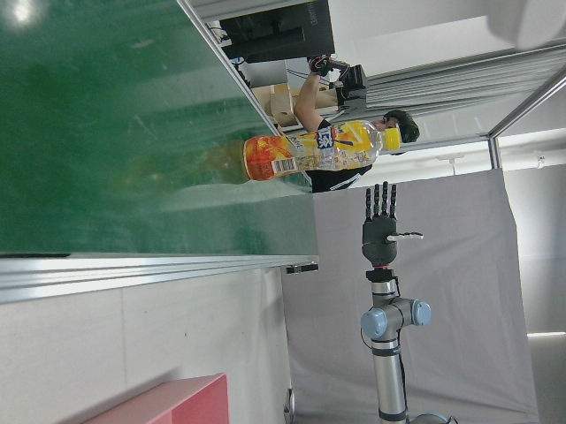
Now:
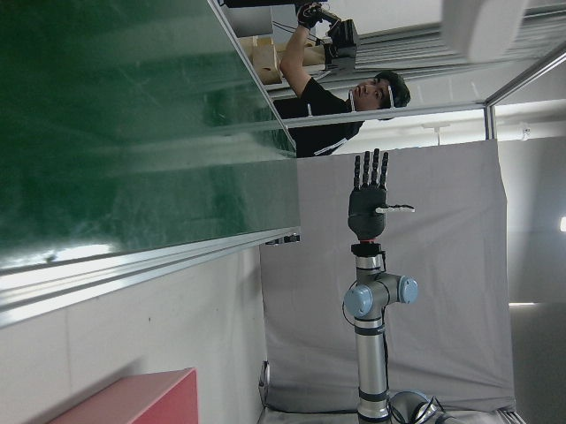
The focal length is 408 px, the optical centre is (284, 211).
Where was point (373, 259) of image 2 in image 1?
[387, 284]
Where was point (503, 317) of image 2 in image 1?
[522, 341]
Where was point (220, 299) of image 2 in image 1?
[245, 324]
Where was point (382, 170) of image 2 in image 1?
[391, 201]
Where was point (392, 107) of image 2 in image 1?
[401, 143]
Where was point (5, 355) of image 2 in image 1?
[81, 350]
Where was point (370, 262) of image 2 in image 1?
[385, 287]
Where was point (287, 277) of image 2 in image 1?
[308, 306]
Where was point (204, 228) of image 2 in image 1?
[234, 246]
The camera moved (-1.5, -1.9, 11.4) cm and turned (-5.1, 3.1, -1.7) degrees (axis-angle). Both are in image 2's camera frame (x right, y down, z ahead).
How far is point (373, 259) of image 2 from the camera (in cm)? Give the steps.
Match in image 1: (387, 284)
Lens distortion: small
Without the rotation = (387, 284) rotated by (5.1, -3.1, 1.7) degrees = (361, 249)
Shift in x = 361 - 373 = -12 px
Pixels from centre = 361 - 284 = 77 px
Depth = (focal length * move right - pixels from centre * move ahead) / shift = (408 * (-1.5) - 77 * 11.4) / (-12) = (-612 - 877.8) / (-12) = -1489.8 / (-12) = 124.1 cm
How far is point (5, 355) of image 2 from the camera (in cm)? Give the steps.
Match in image 1: (81, 350)
Lens distortion: small
Without the rotation = (81, 350) rotated by (5.1, -3.1, 1.7) degrees = (55, 308)
Shift in x = 55 - 5 = 50 px
Pixels from centre = 55 - 284 = -229 px
Depth = (focal length * move right - pixels from centre * move ahead) / shift = (408 * (-1.5) - (-229) * 11.4) / 50 = (-612 - (-2610.6)) / 50 = 1998.6 / 50 = 40.0 cm
